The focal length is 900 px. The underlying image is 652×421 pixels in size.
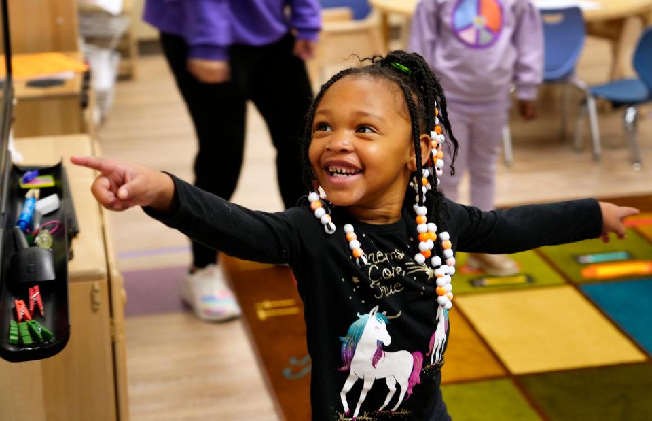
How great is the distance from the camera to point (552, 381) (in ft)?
8.61

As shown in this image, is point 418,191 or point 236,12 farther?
point 236,12

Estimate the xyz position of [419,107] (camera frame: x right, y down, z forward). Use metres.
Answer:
(0.16, -0.18, 1.55)

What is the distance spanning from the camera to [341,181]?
143 centimetres

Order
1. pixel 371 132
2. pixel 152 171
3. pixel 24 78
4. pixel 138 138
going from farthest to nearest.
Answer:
pixel 138 138, pixel 24 78, pixel 371 132, pixel 152 171

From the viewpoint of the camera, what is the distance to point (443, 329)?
5.14 feet

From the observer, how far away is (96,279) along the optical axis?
1.81 m

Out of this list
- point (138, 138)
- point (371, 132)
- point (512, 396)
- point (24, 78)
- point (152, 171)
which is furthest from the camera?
point (138, 138)

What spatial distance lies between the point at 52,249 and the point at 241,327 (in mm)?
1353

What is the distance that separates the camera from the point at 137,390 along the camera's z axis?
104 inches

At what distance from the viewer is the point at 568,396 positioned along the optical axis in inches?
100

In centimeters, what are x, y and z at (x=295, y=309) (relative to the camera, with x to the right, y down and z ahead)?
(-11, 34, 309)

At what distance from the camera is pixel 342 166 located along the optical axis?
1.44m

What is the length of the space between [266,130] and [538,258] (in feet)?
6.68

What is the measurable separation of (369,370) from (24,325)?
56cm

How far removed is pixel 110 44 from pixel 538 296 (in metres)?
3.33

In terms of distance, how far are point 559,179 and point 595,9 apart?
37.0 inches

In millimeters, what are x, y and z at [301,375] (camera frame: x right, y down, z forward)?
(-73, 497, 2697)

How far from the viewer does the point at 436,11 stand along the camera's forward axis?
2.95 meters

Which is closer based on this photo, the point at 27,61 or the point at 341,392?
the point at 341,392

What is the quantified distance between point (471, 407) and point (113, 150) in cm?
281

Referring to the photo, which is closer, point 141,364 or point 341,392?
point 341,392

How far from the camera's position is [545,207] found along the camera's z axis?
1.66 m
